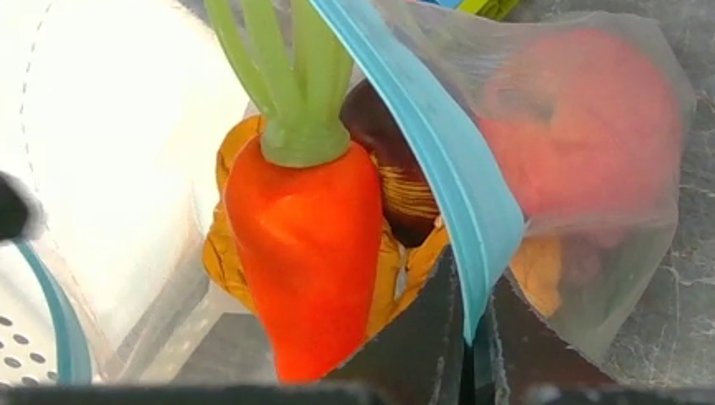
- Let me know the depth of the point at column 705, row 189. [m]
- It's about 0.323 m away.
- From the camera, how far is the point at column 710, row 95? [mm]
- I'd say 326 mm.
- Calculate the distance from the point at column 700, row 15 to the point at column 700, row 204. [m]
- Straight line: 0.095 m.
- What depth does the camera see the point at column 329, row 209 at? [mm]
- About 187 mm from the camera.
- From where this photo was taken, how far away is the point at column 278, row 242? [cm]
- 18.8 cm, roughly.
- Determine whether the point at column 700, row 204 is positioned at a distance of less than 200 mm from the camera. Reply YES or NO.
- NO.
